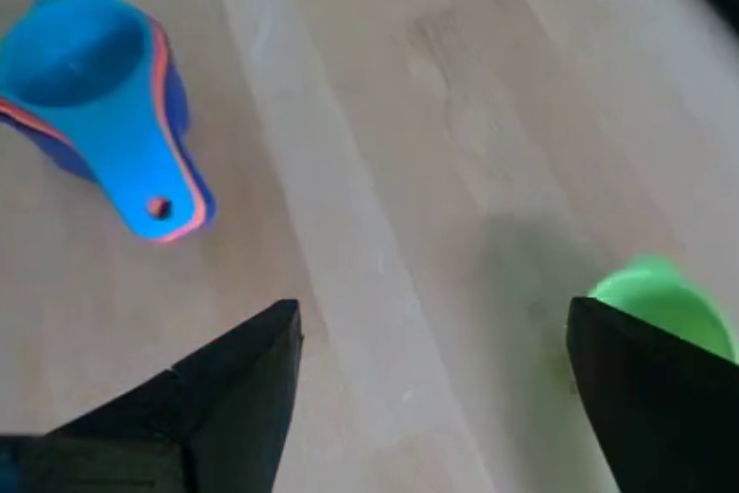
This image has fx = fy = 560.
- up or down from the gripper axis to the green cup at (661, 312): down
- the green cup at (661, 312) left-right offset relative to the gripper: 11.3 centimetres right
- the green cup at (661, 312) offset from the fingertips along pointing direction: 11.9 centimetres
